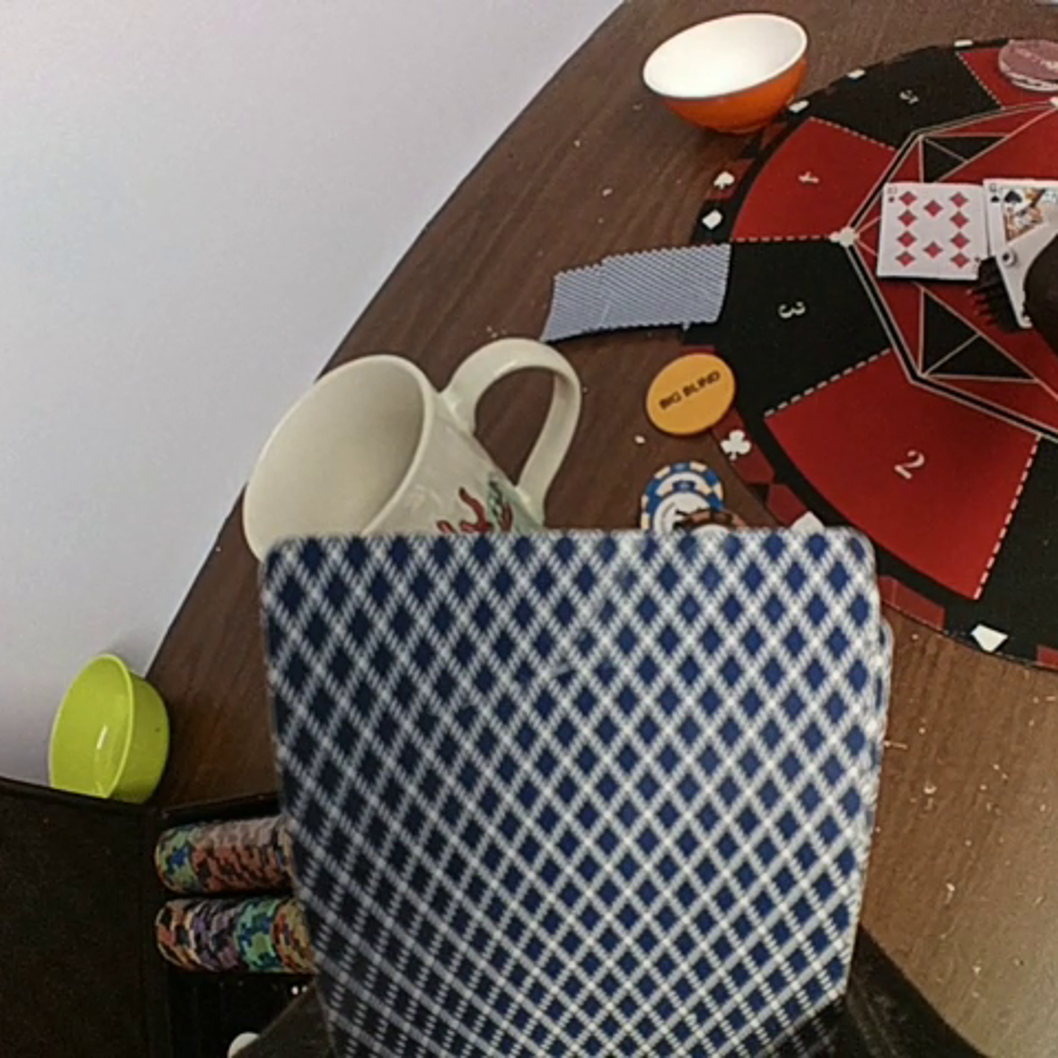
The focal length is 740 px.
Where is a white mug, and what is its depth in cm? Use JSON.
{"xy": [375, 452], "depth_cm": 30.4}
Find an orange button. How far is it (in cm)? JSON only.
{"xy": [695, 391], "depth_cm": 37.8}
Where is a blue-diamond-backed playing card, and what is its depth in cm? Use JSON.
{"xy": [580, 754], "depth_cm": 6.3}
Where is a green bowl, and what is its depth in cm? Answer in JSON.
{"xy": [111, 721], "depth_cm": 43.7}
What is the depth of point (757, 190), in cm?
43.1
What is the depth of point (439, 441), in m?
0.253
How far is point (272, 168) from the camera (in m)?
0.446
